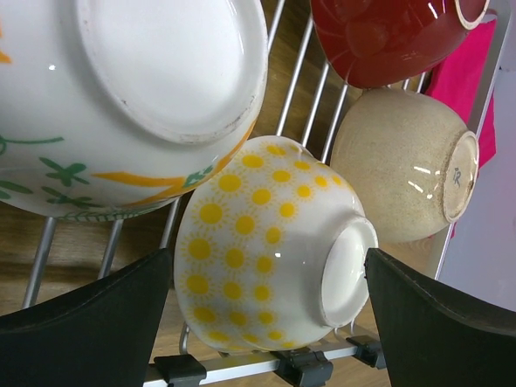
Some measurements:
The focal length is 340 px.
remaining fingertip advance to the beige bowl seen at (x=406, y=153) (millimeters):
73
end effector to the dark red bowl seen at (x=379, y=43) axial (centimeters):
11.1
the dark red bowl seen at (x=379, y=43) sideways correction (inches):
right 2.4
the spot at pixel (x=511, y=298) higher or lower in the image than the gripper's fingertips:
lower
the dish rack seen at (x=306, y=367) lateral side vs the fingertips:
right
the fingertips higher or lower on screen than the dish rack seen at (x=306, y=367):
higher
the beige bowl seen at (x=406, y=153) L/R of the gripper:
right
